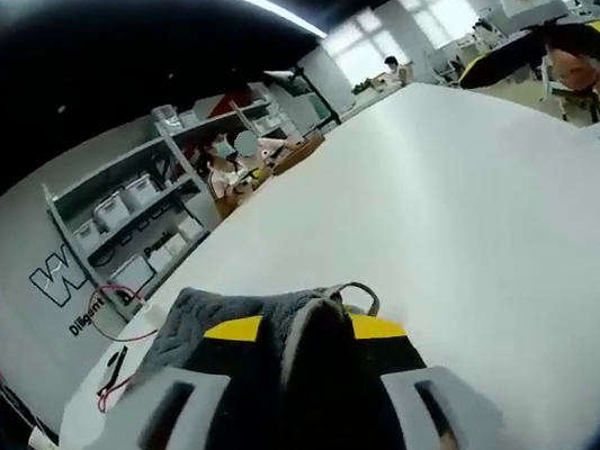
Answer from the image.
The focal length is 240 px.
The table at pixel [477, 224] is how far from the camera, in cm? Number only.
14.3
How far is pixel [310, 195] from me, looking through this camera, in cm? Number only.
51.9
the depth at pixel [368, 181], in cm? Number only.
36.9
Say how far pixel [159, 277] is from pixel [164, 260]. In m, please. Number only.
0.182
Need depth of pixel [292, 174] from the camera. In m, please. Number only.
1.004
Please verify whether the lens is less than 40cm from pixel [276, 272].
Yes
